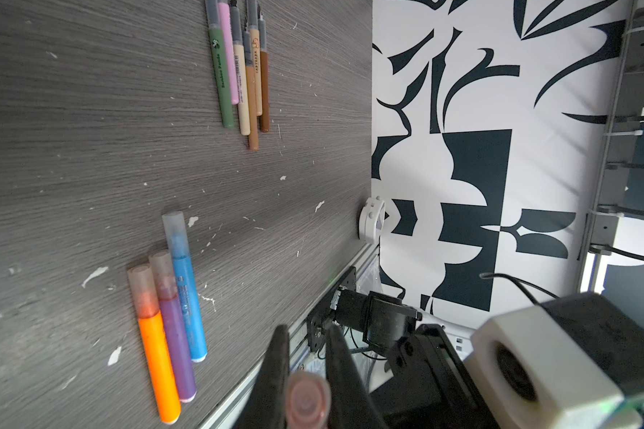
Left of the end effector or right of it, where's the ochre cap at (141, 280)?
Left.
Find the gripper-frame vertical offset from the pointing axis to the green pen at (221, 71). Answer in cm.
Up by 8.9 centimetres.
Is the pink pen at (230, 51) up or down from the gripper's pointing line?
Up.
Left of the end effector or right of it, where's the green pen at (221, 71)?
Left.
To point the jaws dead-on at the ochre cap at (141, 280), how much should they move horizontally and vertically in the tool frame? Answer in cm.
Left by 11.9 centimetres and down by 4.0 centimetres.
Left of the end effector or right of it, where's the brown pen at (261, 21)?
Left.
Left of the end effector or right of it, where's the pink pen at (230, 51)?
Left.
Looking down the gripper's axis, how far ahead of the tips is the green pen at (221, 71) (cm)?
19.1 centimetres.
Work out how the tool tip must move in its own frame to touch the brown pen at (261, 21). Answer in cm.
Left by 4.5 centimetres, up by 13.4 centimetres and forward by 26.0 centimetres.
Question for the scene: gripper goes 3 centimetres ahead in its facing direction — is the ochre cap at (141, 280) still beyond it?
Yes.
